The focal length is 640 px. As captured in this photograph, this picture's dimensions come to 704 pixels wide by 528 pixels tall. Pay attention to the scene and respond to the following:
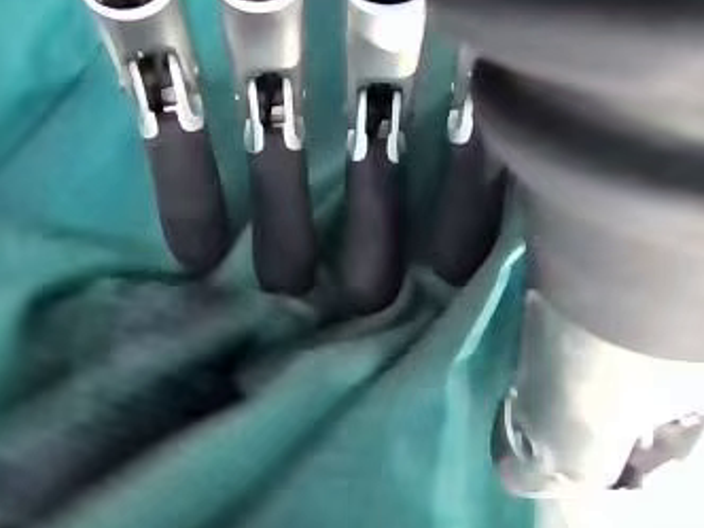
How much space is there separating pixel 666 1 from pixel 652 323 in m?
0.04

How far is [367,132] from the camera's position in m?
0.15

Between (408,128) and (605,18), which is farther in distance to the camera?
(408,128)

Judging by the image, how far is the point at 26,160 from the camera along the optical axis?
0.393 feet

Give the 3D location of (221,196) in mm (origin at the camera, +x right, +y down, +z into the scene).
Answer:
(-24, -13, 115)

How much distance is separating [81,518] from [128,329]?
2.9cm

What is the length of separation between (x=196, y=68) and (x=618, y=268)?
0.259ft

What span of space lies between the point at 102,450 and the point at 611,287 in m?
0.07

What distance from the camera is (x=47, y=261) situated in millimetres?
120

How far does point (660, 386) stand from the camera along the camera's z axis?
3.17 inches

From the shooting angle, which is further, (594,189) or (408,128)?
(408,128)

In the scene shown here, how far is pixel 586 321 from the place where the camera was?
7.6cm

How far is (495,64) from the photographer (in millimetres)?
61

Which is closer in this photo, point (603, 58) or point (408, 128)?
point (603, 58)

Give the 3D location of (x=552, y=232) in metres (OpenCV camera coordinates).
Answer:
(0.021, -0.004, 0.069)

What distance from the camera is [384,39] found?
10.0 centimetres

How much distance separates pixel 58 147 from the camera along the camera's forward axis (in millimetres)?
121

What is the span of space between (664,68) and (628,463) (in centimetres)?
6.7

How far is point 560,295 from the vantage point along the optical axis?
3.00 inches

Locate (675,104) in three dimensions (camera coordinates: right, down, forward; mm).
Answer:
(26, -13, 51)

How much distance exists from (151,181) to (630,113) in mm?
93
